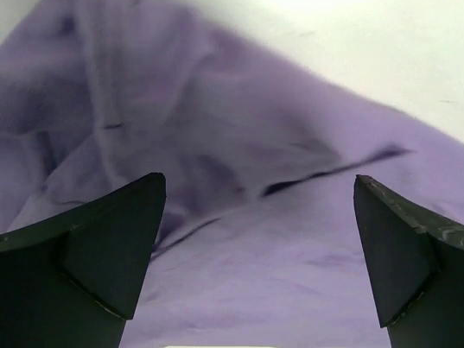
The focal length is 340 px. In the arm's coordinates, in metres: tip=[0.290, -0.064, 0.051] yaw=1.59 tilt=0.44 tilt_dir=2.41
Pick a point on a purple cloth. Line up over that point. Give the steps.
Purple cloth: pixel (123, 86)
Spot straight below the gripper: (240, 143)
Offset right in the image: about -0.048 m
Offset up in the image: about 0.038 m
Image right, in the arm's axes = (cos(yaw), sin(yaw)) = (cos(1.59), sin(1.59)) = (-0.019, 1.000)
Image up, in the arm's axes = (-sin(yaw), cos(yaw)) = (-1.000, -0.019)
Move = offset right * image right + offset up * image up = -0.048 * (-0.019, 1.000) + 0.038 * (-1.000, -0.019) = (-0.037, -0.049) m
Target = tip + move = (0.290, -0.064) + (-0.037, -0.049) = (0.253, -0.113) m
Distance to move = sqrt((-0.037)^2 + (-0.049)^2) = 0.061 m
Lined up to begin with (within 0.02 m)? 0.061 >= 0.02, so no
